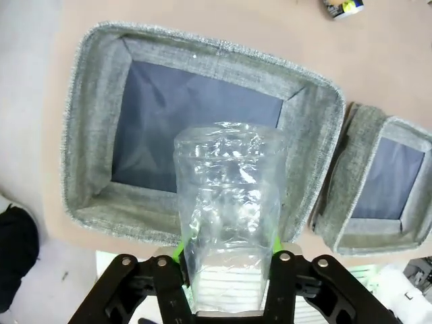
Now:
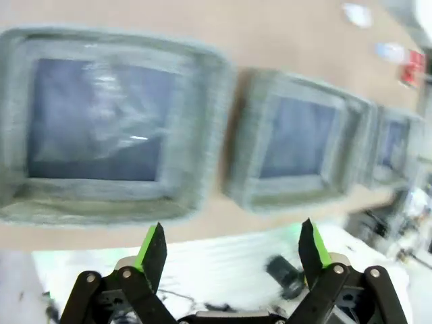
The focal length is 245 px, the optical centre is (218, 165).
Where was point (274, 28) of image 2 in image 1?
[379, 63]
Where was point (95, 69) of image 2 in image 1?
[198, 81]
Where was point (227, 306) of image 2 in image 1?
out of view
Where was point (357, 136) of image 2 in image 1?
out of view
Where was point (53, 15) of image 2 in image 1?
[156, 17]
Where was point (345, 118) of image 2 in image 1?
out of view
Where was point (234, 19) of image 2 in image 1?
[343, 50]
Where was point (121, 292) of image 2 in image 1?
on the gripper
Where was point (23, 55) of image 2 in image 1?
[121, 54]
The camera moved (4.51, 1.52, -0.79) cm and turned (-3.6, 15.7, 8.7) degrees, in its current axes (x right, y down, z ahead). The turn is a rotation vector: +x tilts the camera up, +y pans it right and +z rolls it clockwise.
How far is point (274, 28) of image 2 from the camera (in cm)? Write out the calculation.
Same point in image 1: (379, 63)
Lens distortion: too large to triangulate
Depth by eye: about 36.2 cm
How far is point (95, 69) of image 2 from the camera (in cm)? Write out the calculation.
Same point in image 1: (198, 81)
Lens distortion: too large to triangulate
Depth by eye: about 27.2 cm
